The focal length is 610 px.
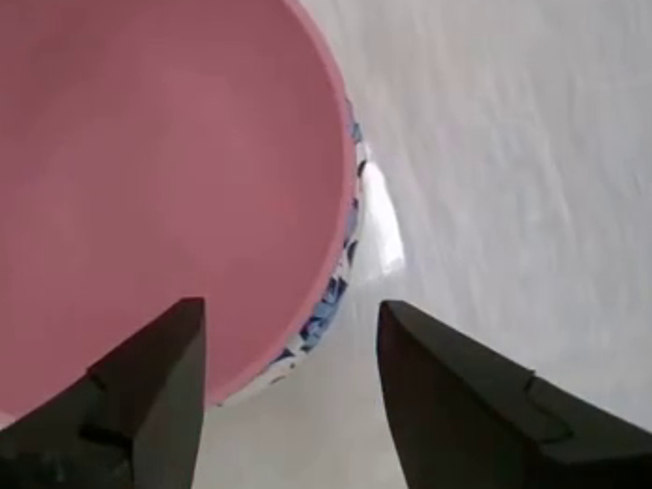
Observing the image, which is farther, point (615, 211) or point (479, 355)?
point (615, 211)

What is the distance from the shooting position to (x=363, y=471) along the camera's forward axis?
0.286 metres

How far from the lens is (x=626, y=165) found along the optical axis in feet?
1.018

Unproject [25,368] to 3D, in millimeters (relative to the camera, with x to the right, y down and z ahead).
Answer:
(-96, 40, 181)

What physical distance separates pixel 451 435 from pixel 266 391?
21.9 cm

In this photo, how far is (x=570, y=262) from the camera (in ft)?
0.994

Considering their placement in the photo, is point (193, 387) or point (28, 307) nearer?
point (193, 387)

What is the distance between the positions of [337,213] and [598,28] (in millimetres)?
213

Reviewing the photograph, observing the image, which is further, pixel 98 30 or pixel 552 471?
pixel 98 30

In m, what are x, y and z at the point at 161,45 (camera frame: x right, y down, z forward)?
(-0.060, -0.072, 0.211)

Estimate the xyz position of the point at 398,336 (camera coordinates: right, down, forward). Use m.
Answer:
(0.010, 0.014, 0.093)

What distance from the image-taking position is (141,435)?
6.0cm

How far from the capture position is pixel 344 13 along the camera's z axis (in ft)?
1.033

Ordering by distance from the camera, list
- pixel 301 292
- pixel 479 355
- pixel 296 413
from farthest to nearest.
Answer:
pixel 296 413 → pixel 301 292 → pixel 479 355

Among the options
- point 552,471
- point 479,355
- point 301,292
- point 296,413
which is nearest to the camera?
point 552,471

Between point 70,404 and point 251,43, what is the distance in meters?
0.161

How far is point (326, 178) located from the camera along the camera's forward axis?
19.4 cm

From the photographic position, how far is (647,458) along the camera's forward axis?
0.163 ft

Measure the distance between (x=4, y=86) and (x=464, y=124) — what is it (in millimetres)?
213

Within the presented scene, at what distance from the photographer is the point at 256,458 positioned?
284 mm

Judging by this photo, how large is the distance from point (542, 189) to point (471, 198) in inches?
1.31

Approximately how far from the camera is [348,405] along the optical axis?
0.290 metres

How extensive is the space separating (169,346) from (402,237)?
228 millimetres
